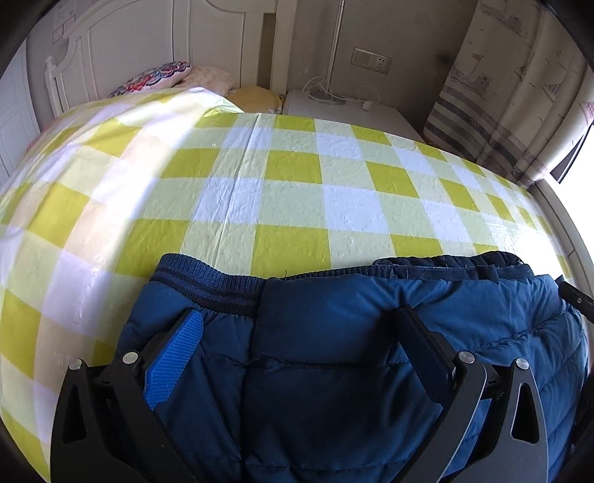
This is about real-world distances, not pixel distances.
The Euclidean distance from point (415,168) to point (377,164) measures 6.2 centimetres.
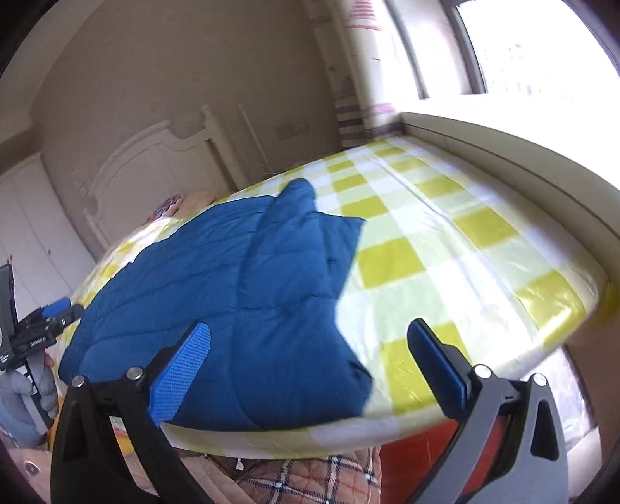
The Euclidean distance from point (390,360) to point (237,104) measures 136.4 centimetres.
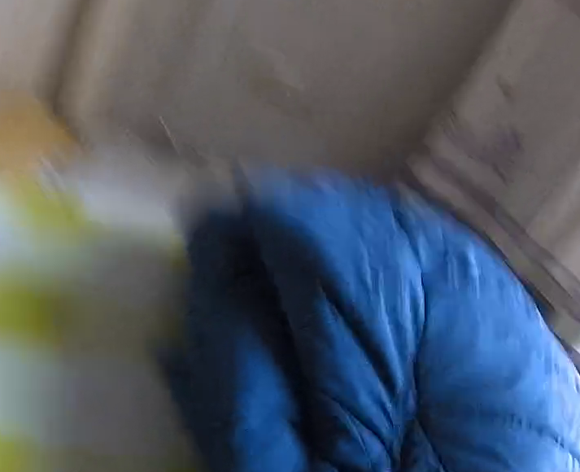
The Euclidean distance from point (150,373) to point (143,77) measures 85.5 centimetres.
